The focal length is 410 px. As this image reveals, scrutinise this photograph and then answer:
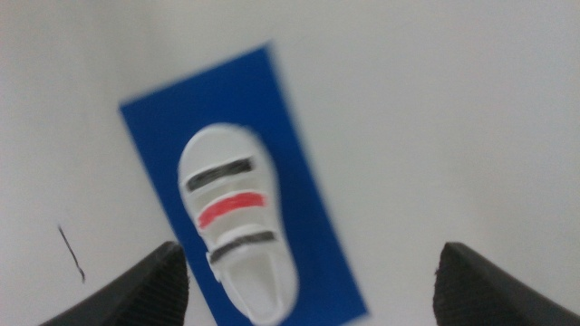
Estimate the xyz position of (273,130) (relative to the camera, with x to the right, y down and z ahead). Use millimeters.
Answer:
(-7, -22, 265)

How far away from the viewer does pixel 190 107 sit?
258 mm

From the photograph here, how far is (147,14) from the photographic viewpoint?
250mm

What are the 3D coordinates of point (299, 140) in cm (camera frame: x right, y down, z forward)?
(1.0, -1.6, 26.8)

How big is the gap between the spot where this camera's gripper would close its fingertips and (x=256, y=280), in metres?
0.126

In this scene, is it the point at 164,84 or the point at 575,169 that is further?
the point at 575,169

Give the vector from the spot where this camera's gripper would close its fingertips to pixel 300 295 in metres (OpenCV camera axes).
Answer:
(0.004, 0.056, 0.158)

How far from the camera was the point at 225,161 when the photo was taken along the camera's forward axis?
240 millimetres

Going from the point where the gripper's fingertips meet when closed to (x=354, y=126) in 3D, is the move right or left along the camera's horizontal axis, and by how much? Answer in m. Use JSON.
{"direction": "right", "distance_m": 0.040}

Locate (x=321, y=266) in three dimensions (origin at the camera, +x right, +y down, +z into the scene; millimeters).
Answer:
(25, 69, 277)

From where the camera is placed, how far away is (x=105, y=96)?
254 millimetres

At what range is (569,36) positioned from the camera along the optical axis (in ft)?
0.921

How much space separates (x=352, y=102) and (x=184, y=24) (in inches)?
4.62

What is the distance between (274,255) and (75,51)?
0.171 m

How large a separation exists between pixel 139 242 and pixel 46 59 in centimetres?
12.5

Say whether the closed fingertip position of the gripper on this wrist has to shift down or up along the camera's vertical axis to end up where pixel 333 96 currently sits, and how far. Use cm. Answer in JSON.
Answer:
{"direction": "up", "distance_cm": 7.7}

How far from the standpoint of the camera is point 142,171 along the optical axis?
0.261m

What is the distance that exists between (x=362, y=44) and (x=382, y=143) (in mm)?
66

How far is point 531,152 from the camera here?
0.287 metres

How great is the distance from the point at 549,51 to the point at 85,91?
1.005 ft

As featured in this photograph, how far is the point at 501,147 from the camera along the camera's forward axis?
0.285 m

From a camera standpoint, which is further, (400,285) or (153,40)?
(400,285)

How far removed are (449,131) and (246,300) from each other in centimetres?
17.3

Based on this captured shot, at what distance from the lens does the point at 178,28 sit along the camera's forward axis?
25.3 centimetres
